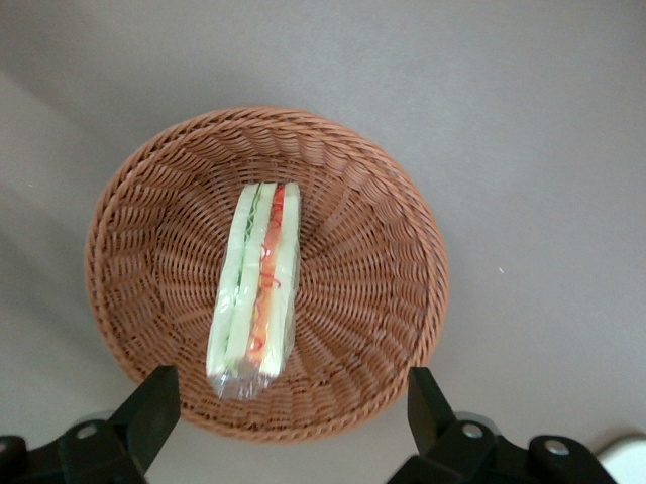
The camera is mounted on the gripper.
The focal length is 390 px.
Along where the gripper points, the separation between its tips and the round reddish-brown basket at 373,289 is 19.4 centimeters.
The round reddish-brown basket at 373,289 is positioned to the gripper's right.
